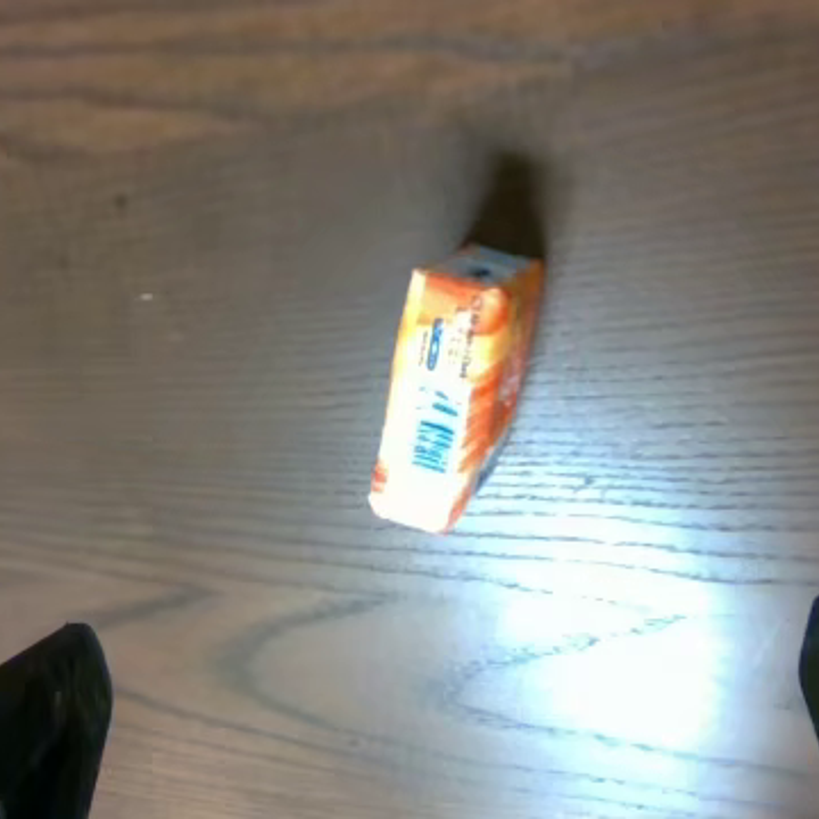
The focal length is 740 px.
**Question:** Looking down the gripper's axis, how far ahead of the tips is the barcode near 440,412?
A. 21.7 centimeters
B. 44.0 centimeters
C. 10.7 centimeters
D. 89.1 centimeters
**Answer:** C. 10.7 centimeters

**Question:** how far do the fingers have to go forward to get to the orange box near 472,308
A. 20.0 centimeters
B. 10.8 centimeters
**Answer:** B. 10.8 centimeters

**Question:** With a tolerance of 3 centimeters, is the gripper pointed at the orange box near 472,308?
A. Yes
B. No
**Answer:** A. Yes

